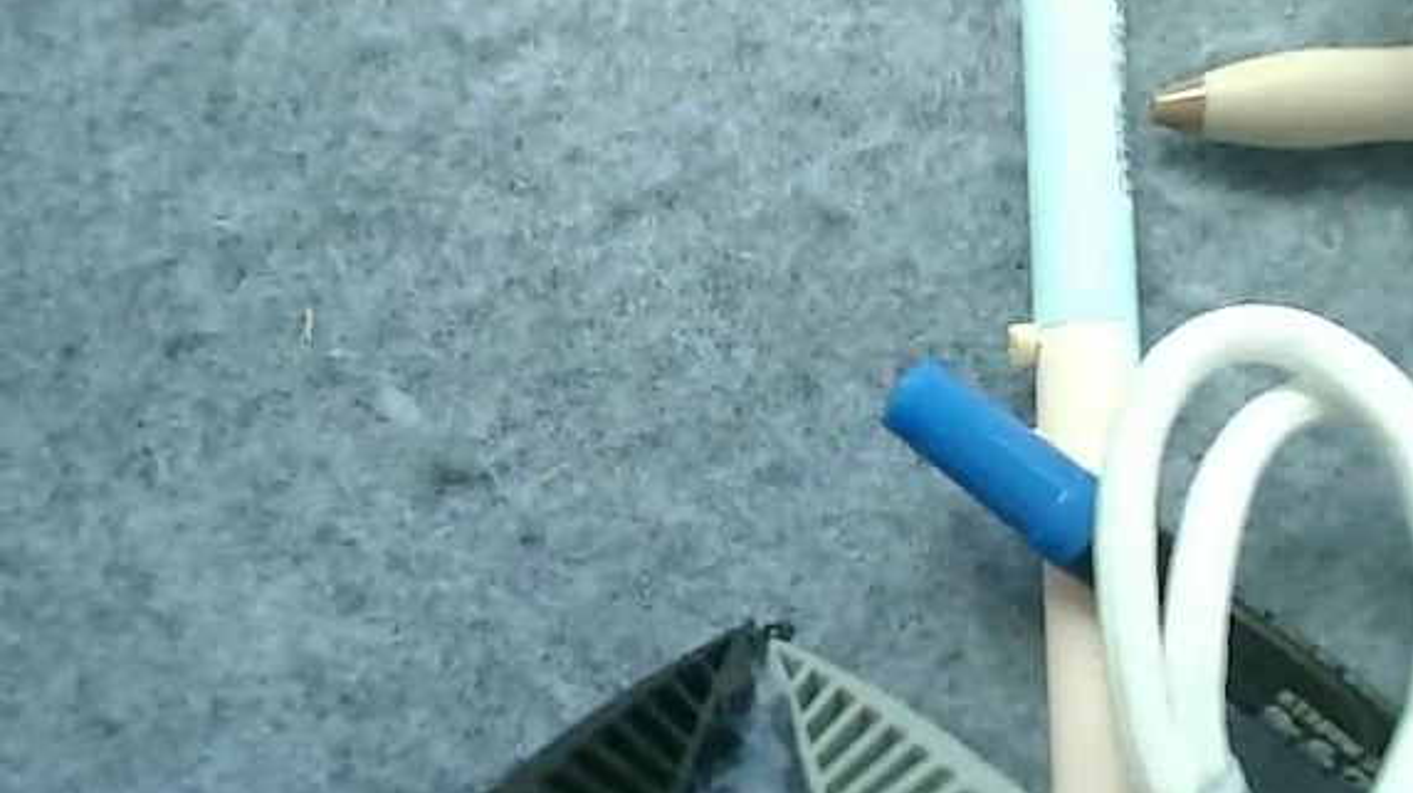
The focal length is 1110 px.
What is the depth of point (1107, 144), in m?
0.130
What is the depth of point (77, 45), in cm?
16.8
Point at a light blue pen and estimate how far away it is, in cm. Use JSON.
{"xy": [1075, 119], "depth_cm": 13.0}
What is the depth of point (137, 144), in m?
0.164
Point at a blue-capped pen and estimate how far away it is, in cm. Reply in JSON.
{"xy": [991, 463], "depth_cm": 11.9}
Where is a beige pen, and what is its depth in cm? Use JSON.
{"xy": [1298, 97], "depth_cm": 13.2}
